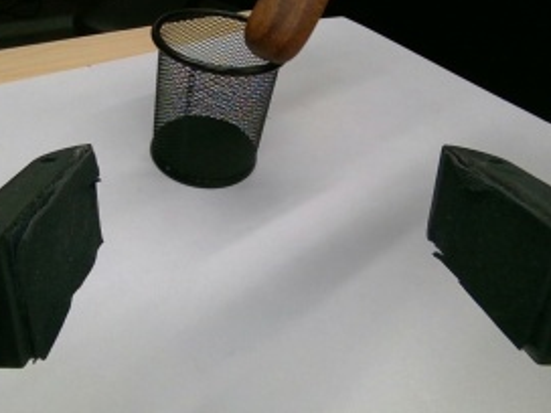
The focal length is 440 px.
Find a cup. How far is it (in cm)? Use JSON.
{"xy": [213, 77], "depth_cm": 26.1}
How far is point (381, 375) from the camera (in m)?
0.234
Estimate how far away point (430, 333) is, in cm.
25.9
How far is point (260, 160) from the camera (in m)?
0.356
